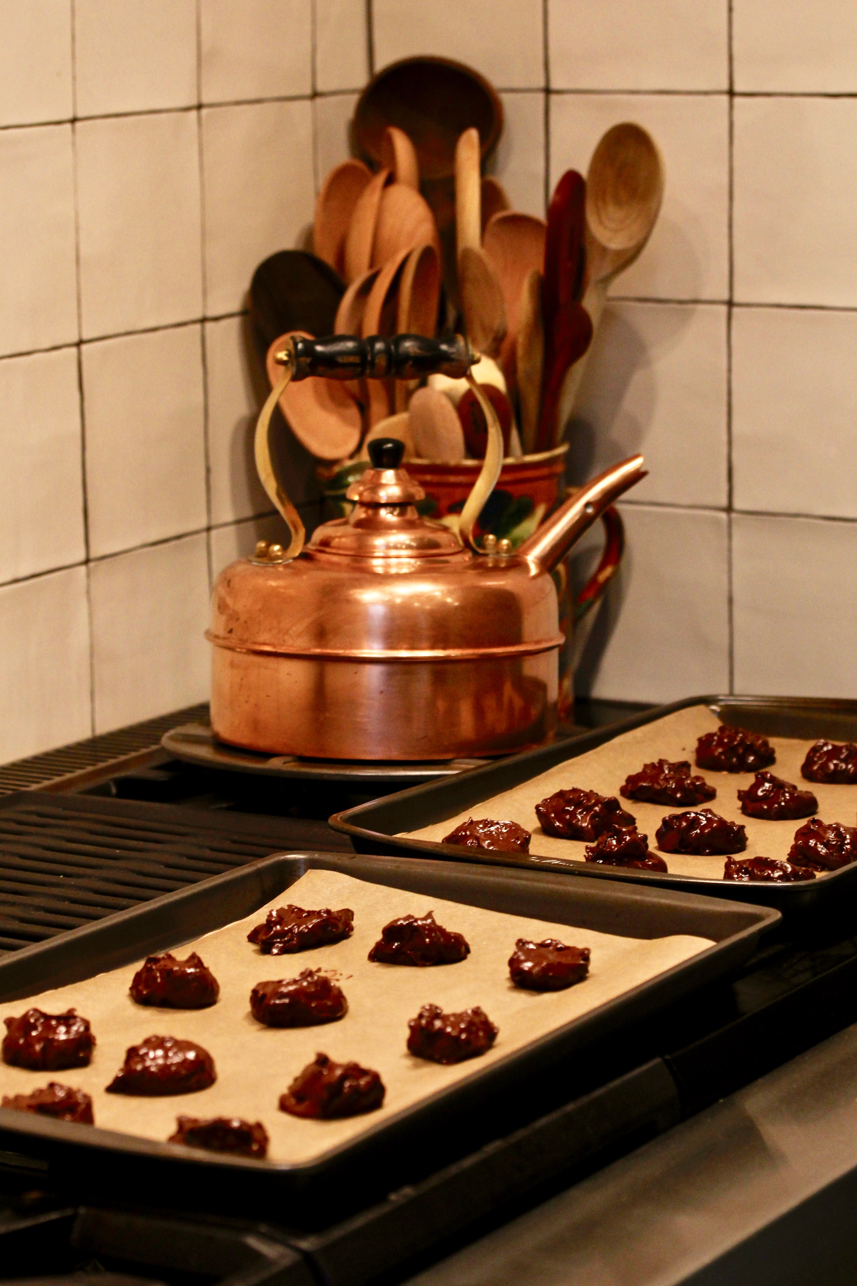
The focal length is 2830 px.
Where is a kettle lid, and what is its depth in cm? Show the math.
Location: (386, 515)
Edges: (345, 493), (468, 557)
Size in the image = √((468 − 345)² + (557 − 493)²) = 139 px
Physical size ≈ 8.3 cm
Depth = focal length × physical size / size in the image = 2830 × 8.3 / 139 = 169.0 cm
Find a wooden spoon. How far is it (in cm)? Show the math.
Location: (615, 224)
Edges: (558, 432), (638, 126)
Size in the image = √((638 − 558)² + (432 − 126)²) = 316 px
Physical size ≈ 21.3 cm
Depth = focal length × physical size / size in the image = 2830 × 21.3 / 316 = 190.8 cm
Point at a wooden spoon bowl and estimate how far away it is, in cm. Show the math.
Location: (318, 410)
Edges: (270, 346), (350, 455)
Size in the image = √((350 − 270)² + (455 − 346)²) = 135 px
Physical size ≈ 9.3 cm
Depth = focal length × physical size / size in the image = 2830 × 9.3 / 135 = 195.0 cm
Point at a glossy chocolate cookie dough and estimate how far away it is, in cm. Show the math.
Location: (163, 1069)
Edges: (113, 1076), (212, 1062)
Size in the image = √((212 − 113)² + (1076 − 1062)²) = 100 px
Physical size ≈ 4.4 cm
Depth = focal length × physical size / size in the image = 2830 × 4.4 / 100 = 124.5 cm
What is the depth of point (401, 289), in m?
1.903
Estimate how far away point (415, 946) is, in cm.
136.6
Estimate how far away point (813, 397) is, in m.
1.925
